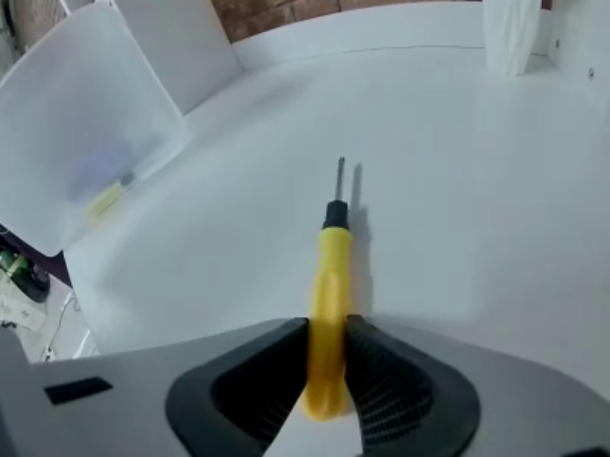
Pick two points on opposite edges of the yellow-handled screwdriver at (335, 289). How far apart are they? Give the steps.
Actual size ≈ 2.0 cm
Edges: (313, 289), (351, 290)
Size in the image = √((351 − 313)² + (290 − 289)²) = 38 px
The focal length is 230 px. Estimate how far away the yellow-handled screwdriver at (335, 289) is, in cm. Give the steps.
Depth = focal length × actual size / size in the image = 230 × 2.0 / 38 = 12.1 cm
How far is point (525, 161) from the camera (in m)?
0.147
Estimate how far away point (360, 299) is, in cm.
12.1
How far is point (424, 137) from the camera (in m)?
0.192
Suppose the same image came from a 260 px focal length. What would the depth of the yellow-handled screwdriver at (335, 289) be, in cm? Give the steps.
Depth = focal length × actual size / size in the image = 260 × 2.0 / 38 = 13.7 cm
